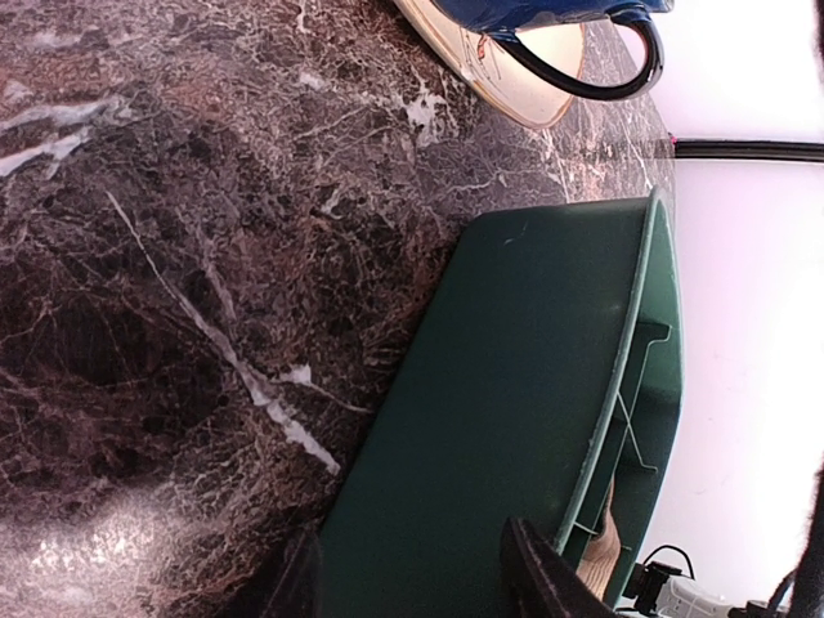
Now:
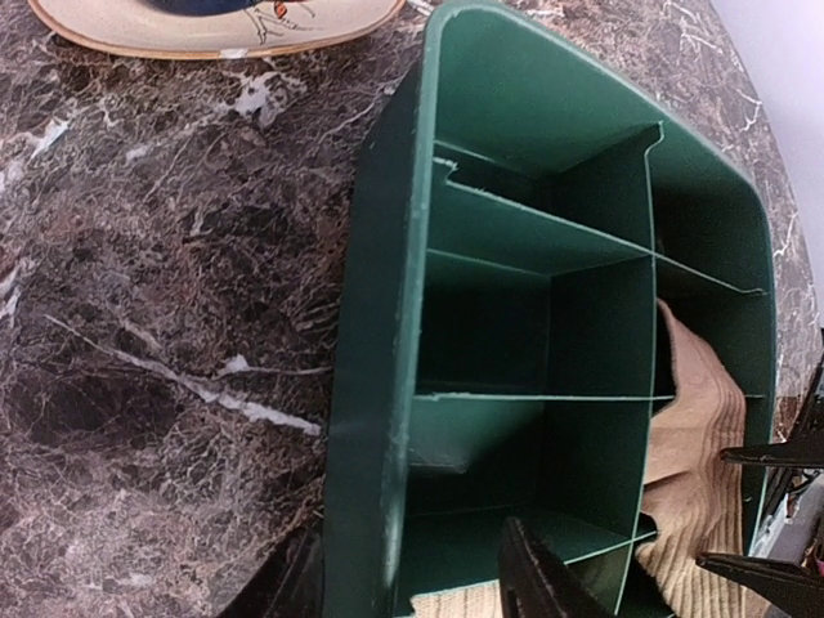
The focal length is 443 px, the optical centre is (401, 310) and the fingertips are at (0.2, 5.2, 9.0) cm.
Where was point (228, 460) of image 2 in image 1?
[246, 477]
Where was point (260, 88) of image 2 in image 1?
[430, 107]
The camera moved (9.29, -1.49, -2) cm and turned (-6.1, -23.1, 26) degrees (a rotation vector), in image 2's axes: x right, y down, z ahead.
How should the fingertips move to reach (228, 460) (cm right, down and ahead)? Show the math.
Match in image 1: (246, 477)
Lens distortion: large, but it has little effect on this depth
Corrected for the turn = (246, 477) rotated by (6.1, 23.1, -26) degrees = (499, 431)
Parallax in x = 499 − 228 = 271 px
Pixels from centre = 499 − 401 = 98 px
Depth = (focal length × move right − pixels from centre × move ahead) ÷ parallax = (443 × 9.29 − 98 × (-2)) ÷ 271 = (4115.47 − (-196)) ÷ 271 = 4311.47 ÷ 271 = 15.9 cm
Right of the camera ≈ -6.8 cm
Down from the camera ≈ 5.9 cm
Offset = (right, down, depth) − fingertips = (-6.8, 5.9, 15.9) − (0.2, 5.2, 9.0) = (-7.0, 0.7, 6.9) cm
Between the fingers? no
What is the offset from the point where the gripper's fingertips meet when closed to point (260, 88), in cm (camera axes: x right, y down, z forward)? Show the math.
Match in image 1: (430, 107)
Lens distortion: large, but it has little effect on this depth
Corrected for the turn = (430, 107) rotated by (6.1, 23.1, -26) degrees = (503, -3)
Parallax in x = 503 − 260 = 243 px
Pixels from centre = 503 − 401 = 102 px
Depth = (focal length × move right − pixels from centre × move ahead) ÷ parallax = (443 × 9.29 − 102 × (-2)) ÷ 243 = (4115.47 − (-204)) ÷ 243 = 4319.47 ÷ 243 = 17.8 cm
Right of the camera ≈ -6.4 cm
Down from the camera ≈ -10.2 cm
Offset = (right, down, depth) − fingertips = (-6.4, -10.2, 17.8) − (0.2, 5.2, 9.0) = (-6.6, -15.4, 8.8) cm
Between the fingers? no
